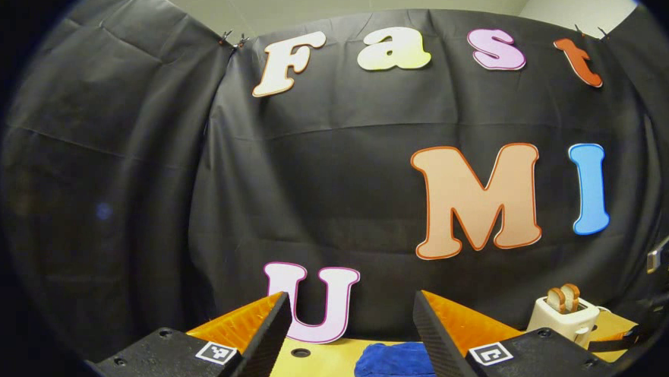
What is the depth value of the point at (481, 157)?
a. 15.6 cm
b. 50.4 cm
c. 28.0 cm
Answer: b.
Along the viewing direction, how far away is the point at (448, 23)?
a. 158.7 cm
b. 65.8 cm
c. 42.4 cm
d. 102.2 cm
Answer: b.
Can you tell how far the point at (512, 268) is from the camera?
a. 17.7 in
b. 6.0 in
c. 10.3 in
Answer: a.
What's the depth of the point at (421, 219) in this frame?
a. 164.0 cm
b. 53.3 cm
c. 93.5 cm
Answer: b.
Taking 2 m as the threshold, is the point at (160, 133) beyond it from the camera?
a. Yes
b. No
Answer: b.
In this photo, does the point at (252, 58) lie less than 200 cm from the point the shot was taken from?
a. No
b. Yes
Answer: b.
